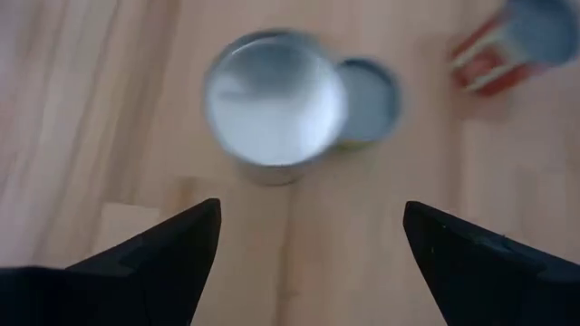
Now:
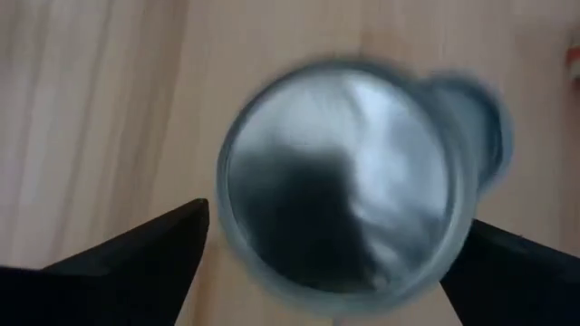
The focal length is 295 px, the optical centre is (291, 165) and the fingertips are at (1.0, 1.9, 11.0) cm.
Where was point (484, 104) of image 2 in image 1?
[381, 77]
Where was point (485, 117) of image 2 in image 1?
[384, 87]
